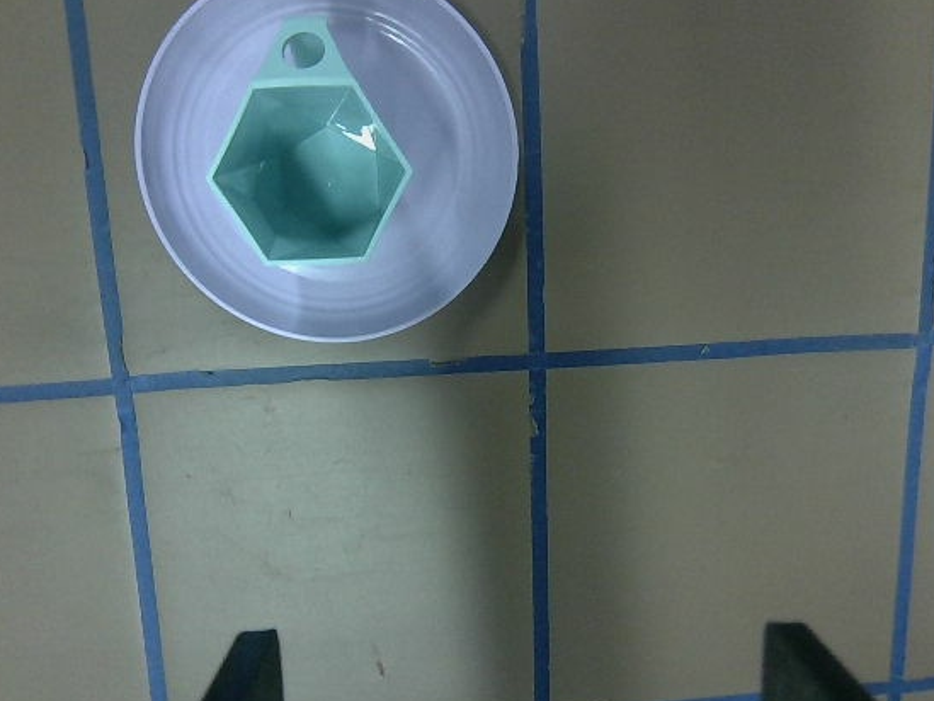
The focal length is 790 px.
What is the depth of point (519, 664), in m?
0.51
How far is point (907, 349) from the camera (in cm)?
48.9
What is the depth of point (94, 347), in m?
0.46
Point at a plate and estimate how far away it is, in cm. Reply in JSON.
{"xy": [426, 72], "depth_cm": 43.0}
